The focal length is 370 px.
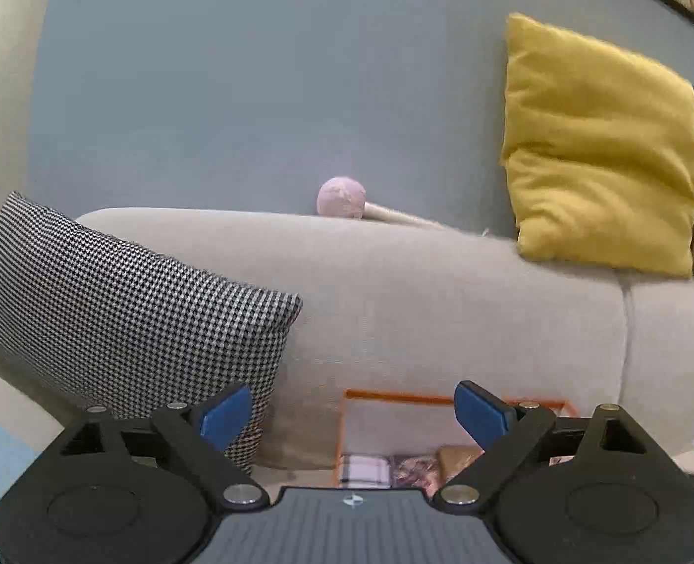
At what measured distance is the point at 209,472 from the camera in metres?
0.066

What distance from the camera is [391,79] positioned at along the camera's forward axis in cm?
51.6

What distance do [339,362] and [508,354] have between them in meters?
0.200

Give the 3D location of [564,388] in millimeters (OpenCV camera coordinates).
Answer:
(281, 135, 409)

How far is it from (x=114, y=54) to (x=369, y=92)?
490 mm

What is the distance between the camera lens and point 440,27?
0.482 metres

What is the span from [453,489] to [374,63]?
588 millimetres

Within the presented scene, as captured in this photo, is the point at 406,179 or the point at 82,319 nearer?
the point at 82,319

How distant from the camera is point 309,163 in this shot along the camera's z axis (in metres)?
0.560

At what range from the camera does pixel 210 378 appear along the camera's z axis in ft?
1.051

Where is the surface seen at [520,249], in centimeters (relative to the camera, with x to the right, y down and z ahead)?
(23.0, -4.4, 45.7)

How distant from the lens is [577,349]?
1.353 ft

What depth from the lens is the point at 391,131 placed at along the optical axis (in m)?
0.541

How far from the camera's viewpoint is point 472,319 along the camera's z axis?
40.9 centimetres

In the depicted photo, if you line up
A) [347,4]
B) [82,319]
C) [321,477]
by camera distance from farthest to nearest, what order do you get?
1. [347,4]
2. [321,477]
3. [82,319]

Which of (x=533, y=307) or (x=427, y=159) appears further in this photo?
(x=427, y=159)

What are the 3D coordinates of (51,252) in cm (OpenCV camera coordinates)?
(-33.0, -3.7, 32.2)

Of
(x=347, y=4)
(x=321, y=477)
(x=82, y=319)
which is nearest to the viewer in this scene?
(x=82, y=319)

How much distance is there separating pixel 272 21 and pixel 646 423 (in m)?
0.872

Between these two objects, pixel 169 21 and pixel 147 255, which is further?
pixel 169 21

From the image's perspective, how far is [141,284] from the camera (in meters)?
0.323

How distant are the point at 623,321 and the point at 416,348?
316mm

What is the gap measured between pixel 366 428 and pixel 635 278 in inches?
18.16
